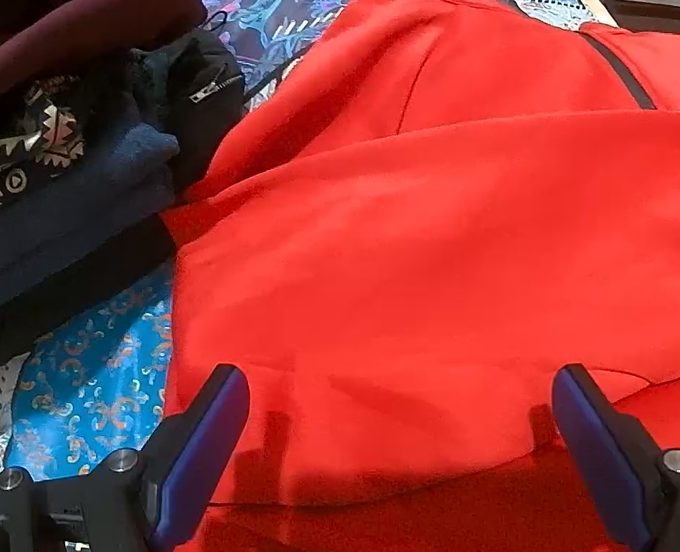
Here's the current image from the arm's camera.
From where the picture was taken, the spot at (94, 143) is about 18 cm away.
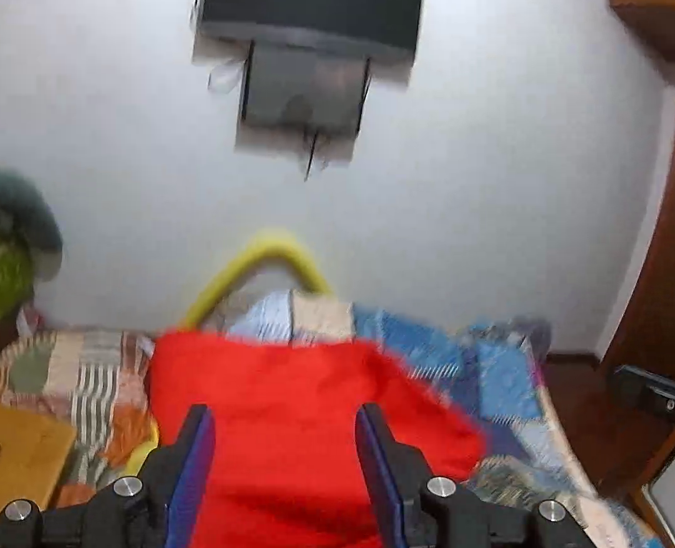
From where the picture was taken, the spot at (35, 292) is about 128 cm away.
